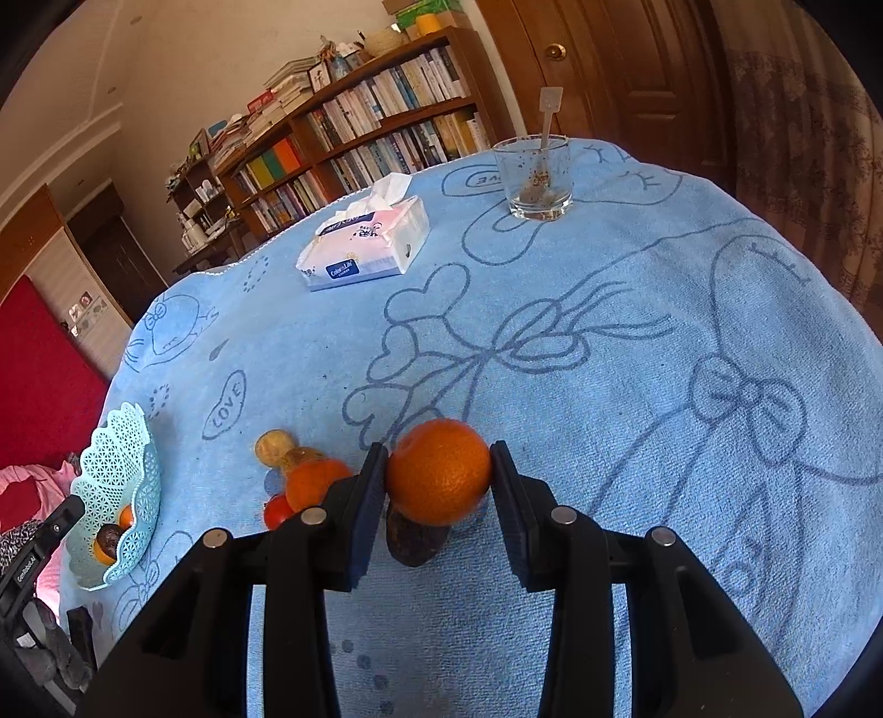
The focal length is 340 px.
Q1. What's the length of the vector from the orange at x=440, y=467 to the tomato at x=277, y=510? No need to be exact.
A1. 12 centimetres.

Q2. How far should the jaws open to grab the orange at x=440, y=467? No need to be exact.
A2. 3 centimetres.

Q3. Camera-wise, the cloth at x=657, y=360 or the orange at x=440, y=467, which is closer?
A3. The orange.

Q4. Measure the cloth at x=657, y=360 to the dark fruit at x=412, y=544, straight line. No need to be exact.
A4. 16 centimetres.

